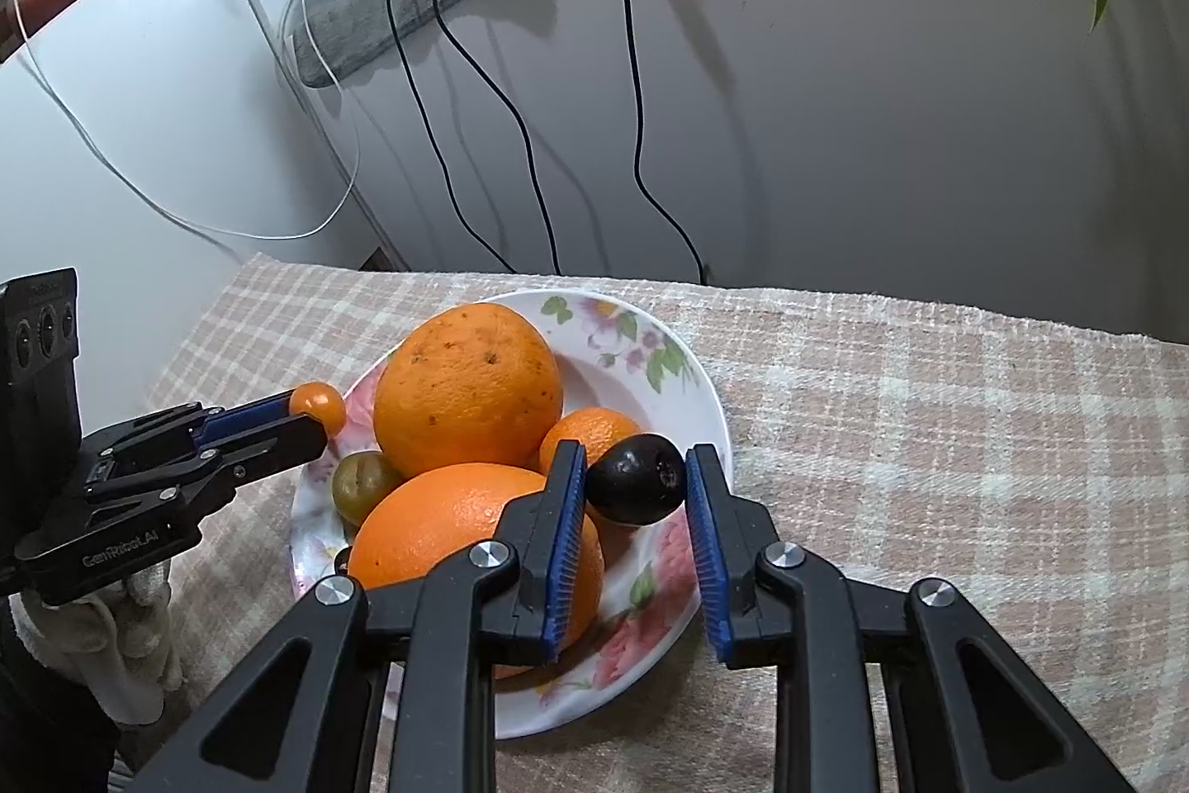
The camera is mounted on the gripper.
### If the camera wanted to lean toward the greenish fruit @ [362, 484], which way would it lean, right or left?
Left

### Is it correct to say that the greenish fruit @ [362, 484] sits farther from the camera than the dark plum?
Yes

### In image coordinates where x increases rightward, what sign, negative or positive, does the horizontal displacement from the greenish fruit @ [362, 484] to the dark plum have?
Positive

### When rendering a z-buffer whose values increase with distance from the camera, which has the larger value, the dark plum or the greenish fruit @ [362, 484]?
The greenish fruit

